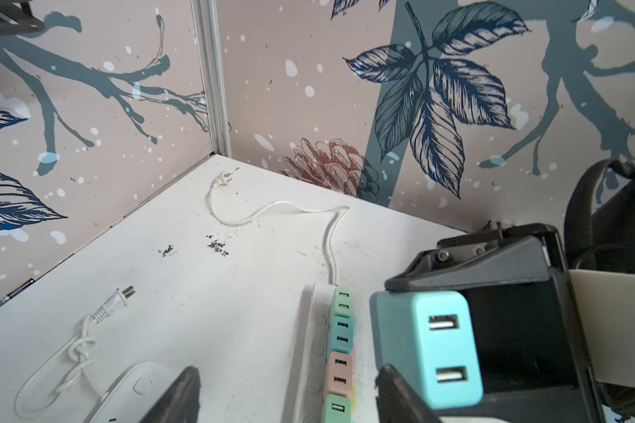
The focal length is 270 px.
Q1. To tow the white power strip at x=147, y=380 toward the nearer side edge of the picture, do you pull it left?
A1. yes

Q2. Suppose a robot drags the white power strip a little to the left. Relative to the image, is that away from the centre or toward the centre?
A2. away from the centre

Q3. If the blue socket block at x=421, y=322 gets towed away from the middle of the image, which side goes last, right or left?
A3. left

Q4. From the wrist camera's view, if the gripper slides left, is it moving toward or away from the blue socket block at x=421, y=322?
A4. away from

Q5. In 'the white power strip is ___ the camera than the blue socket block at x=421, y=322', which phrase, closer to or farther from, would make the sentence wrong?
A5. closer to

